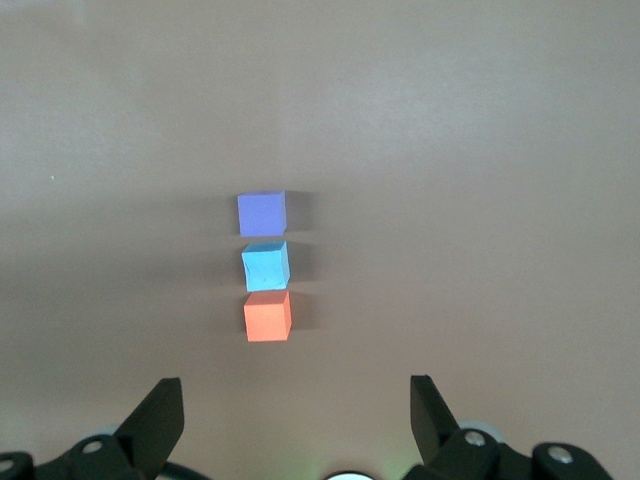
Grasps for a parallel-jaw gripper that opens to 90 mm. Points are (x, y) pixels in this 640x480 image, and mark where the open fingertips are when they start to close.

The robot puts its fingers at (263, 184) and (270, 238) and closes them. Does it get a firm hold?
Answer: Yes

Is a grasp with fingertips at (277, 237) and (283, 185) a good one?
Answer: Yes

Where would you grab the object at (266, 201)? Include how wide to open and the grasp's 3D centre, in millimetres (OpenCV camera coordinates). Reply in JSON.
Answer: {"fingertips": [[262, 186], [271, 237]], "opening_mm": 77, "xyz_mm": [-83, -44, 582]}

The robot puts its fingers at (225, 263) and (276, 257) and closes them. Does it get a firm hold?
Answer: No

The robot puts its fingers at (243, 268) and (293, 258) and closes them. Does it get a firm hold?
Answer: Yes

